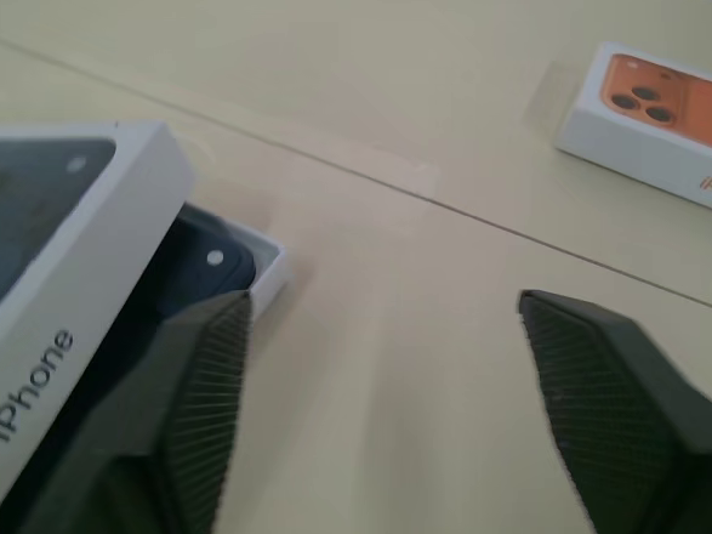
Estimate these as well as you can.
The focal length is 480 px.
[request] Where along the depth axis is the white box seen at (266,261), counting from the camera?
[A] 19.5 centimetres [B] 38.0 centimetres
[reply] [A] 19.5 centimetres
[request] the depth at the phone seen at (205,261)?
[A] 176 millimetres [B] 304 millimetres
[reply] [A] 176 millimetres
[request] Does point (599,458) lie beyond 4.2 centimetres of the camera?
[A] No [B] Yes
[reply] [B] Yes
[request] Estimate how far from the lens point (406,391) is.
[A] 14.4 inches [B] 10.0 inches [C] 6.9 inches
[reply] [C] 6.9 inches
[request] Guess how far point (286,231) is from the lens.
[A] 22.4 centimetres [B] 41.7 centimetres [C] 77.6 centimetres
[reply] [A] 22.4 centimetres
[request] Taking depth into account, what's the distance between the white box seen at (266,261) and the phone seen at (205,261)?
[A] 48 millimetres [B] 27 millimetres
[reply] [B] 27 millimetres
